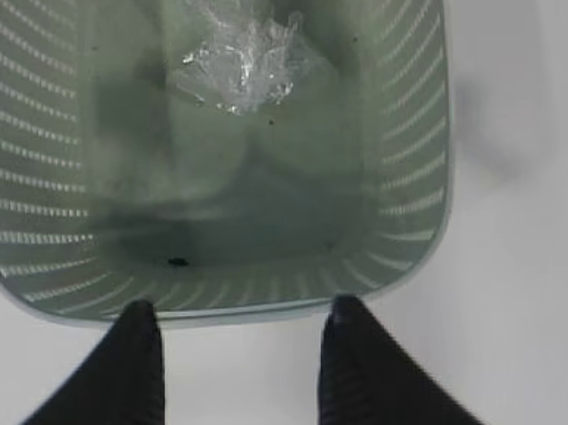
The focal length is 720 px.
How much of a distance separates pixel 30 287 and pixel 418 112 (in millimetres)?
142

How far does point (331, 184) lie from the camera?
12.10 inches

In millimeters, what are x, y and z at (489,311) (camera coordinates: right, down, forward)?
(82, 39, 300)

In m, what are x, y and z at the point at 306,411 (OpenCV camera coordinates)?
(0.009, 0.080, 0.298)

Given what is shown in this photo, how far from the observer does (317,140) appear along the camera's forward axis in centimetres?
31.0

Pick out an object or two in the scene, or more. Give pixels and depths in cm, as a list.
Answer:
- plastic sheet (239,41): 27.7 cm

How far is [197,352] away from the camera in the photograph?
0.30m

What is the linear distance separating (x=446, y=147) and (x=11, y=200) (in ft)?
0.47

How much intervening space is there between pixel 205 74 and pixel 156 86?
0.134 feet

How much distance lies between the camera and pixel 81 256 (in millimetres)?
281

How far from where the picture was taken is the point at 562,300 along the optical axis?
0.981 ft

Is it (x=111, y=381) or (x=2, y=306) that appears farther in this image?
(x=2, y=306)

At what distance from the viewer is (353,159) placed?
12.12 inches

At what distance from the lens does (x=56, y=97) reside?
297mm

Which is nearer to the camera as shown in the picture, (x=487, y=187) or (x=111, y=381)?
(x=111, y=381)

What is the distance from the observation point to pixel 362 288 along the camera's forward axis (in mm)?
220

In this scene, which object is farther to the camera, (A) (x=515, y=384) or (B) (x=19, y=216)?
(A) (x=515, y=384)

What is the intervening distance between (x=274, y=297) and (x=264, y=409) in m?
0.09
